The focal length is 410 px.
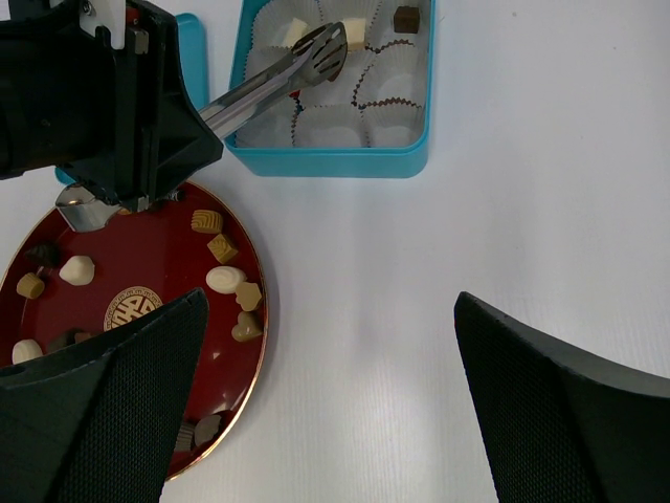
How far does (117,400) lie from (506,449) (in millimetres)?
94

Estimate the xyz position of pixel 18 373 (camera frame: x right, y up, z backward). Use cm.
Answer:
(-5.9, -2.3, -7.5)

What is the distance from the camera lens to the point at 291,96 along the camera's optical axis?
0.397m

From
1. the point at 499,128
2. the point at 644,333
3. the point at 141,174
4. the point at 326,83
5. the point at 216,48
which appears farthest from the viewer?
the point at 216,48

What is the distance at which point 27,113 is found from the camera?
16.1 cm

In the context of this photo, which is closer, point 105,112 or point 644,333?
point 105,112

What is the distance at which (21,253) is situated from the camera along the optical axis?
1.398ft

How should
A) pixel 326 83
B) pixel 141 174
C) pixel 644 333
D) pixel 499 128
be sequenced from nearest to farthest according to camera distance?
pixel 141 174, pixel 644 333, pixel 499 128, pixel 326 83

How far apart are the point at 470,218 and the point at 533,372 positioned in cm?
29.3

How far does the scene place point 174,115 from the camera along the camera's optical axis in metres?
0.226

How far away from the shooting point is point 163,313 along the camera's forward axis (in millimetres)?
115

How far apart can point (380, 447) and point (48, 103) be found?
0.327 metres

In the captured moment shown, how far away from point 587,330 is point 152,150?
1.127 ft

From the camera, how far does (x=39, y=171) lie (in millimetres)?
477

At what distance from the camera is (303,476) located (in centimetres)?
35.2

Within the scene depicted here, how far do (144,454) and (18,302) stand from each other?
441mm

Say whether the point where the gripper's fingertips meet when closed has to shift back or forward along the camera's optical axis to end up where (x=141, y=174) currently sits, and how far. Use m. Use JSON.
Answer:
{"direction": "forward", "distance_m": 0.064}

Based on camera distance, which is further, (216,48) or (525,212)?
(216,48)

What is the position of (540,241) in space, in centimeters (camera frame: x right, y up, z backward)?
(17.6, 0.8, -35.2)

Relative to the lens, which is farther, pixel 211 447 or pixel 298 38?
pixel 298 38

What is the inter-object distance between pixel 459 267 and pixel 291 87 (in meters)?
0.208

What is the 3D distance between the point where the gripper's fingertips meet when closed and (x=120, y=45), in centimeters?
13.7

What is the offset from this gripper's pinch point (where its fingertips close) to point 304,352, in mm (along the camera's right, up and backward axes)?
(-27, -74, -224)

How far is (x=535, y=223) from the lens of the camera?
0.356 meters

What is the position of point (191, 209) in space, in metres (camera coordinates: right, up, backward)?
(-0.150, 0.043, -0.422)

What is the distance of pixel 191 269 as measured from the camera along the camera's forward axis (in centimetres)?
40.9

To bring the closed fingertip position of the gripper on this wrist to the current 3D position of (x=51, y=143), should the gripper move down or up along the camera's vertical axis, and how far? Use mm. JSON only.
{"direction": "up", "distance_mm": 64}
